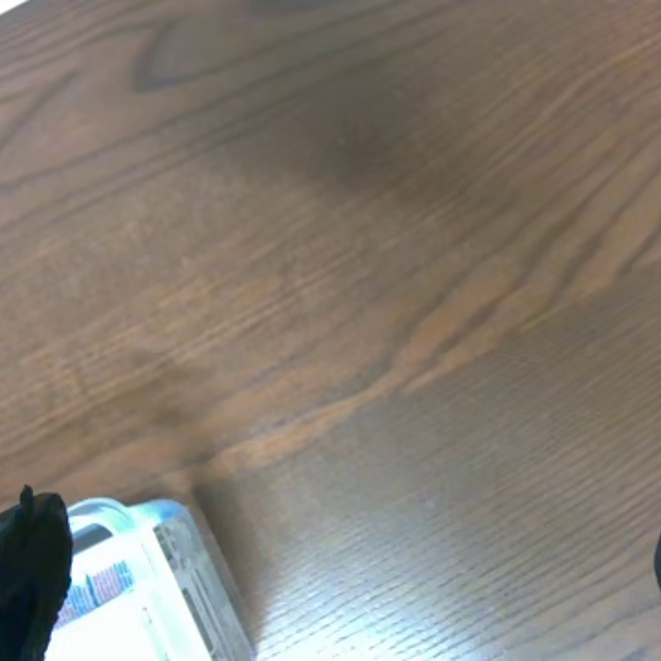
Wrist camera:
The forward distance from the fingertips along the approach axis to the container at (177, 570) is 137 mm.
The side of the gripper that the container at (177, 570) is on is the left.
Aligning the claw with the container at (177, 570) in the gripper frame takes 89 mm left and 151 mm down.
